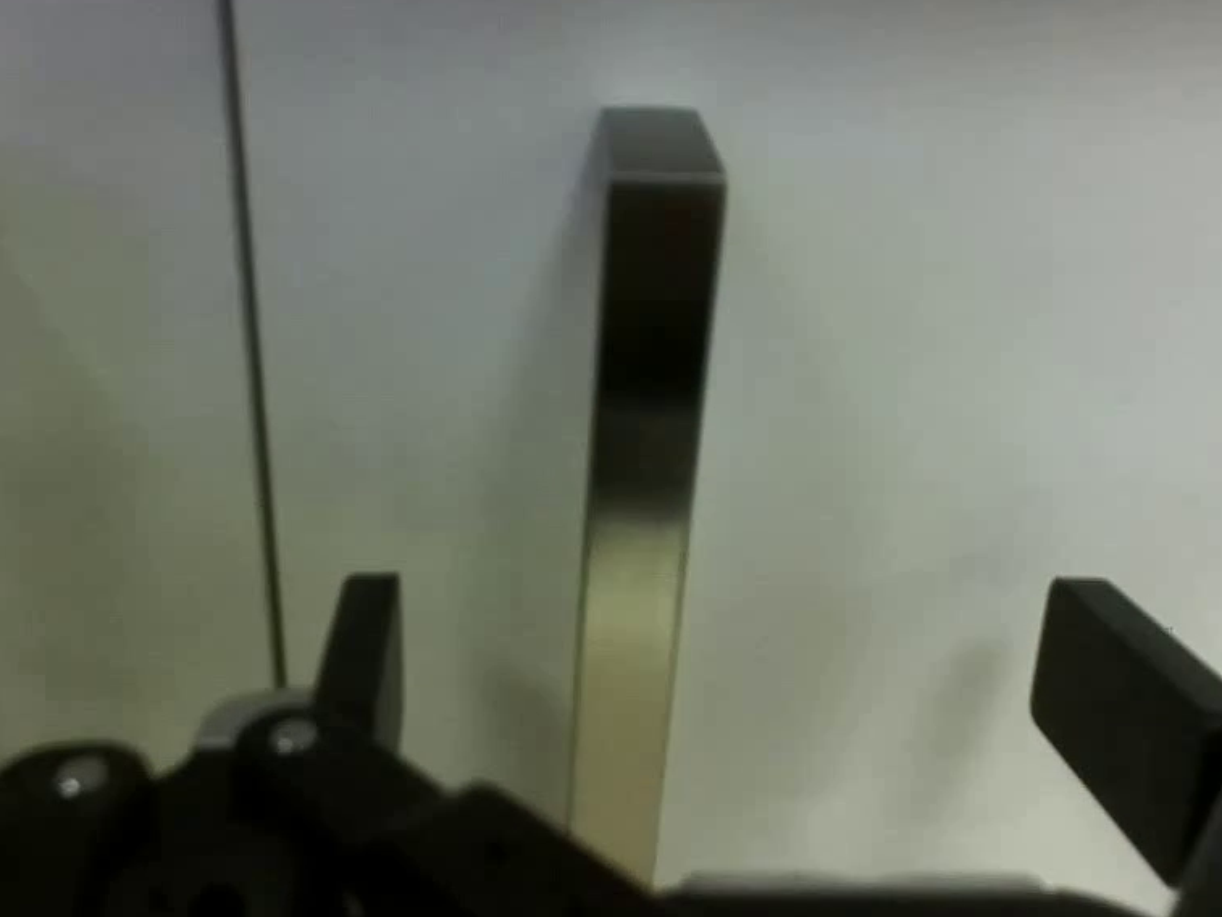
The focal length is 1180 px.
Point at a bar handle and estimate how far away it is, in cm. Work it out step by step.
Pixel: (648, 496)
Endpoints: (586, 491), (694, 496)
Size in pixels = sqrt((694 - 586)**2 + (496 - 491)**2) = 108 px
Actual size ~ 1.3 cm
Distance = focal length * actual size / size in pixels = 1180 * 1.3 / 108 = 14.2 cm
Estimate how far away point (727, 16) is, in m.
0.139
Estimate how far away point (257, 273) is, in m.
0.158
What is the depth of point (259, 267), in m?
0.157
